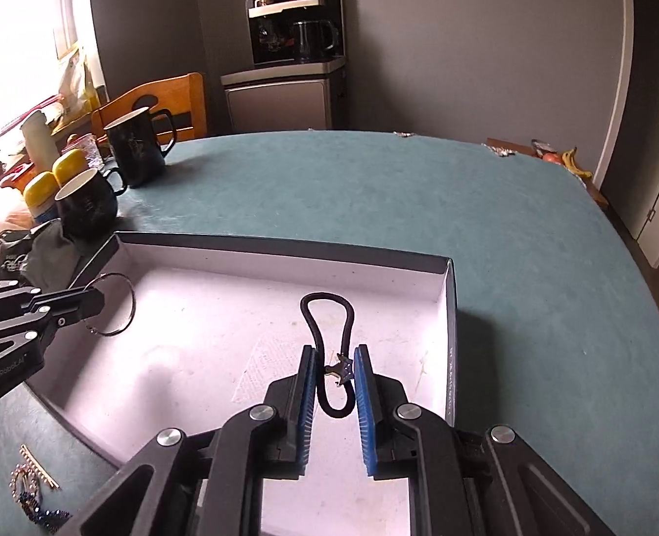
The box at (451, 314) lies at roughly 15 centimeters from the camera.
From where the picture was taken, point (526, 308) is about 19 centimeters away.
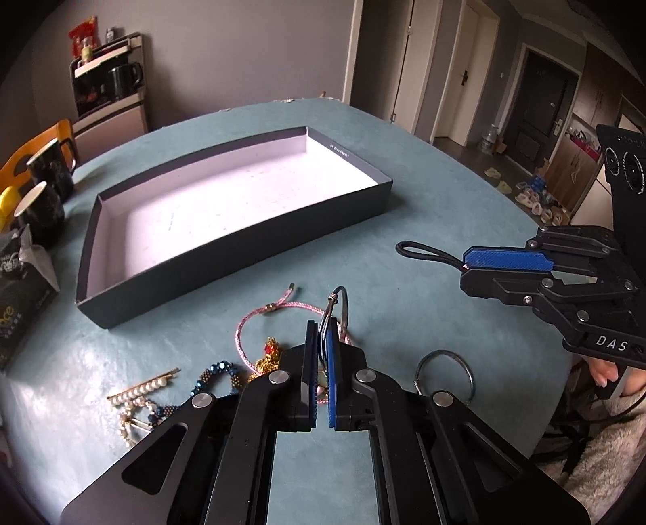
The dark box at (222, 257) lies at roughly 17 centimeters from the camera.
From where the picture was taken, point (384, 465) is about 4 centimeters away.
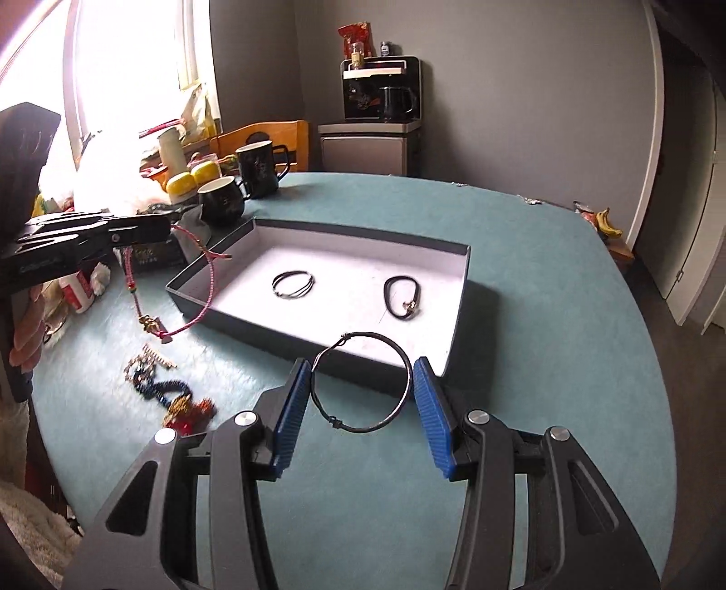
Point (137, 337) lies at roughly 25 centimeters from the camera.
From where the picture was taken, point (437, 151) is about 125 centimeters away.
